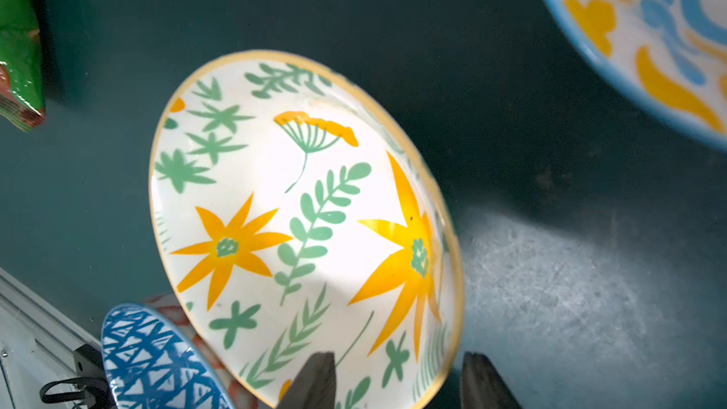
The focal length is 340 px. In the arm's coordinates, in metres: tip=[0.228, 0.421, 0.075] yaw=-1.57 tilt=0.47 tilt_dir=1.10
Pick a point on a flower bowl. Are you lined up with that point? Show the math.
Flower bowl: pixel (294, 227)
Going straight down, the gripper lands at: (413, 327)
Gap right in the picture ≈ -0.064 m
Gap up in the picture ≈ 0.016 m
Picture right, in the arm's axes = (cos(yaw), sin(yaw)) = (cos(-1.57), sin(-1.57)) = (0.001, -1.000)
Picture up, in the arm's axes = (-sin(yaw), cos(yaw)) = (1.000, 0.001)
Move = gap right * picture right + gap up * picture up = -0.064 * (0.001, -1.000) + 0.016 * (1.000, 0.001) = (0.016, 0.064) m
New position = tip + move = (0.228, 0.421) + (0.016, 0.064) = (0.244, 0.485) m
Length of the move = sqrt(0.016^2 + 0.064^2) = 0.066 m
Lined up (within 0.02 m)? 0.066 >= 0.02, so no
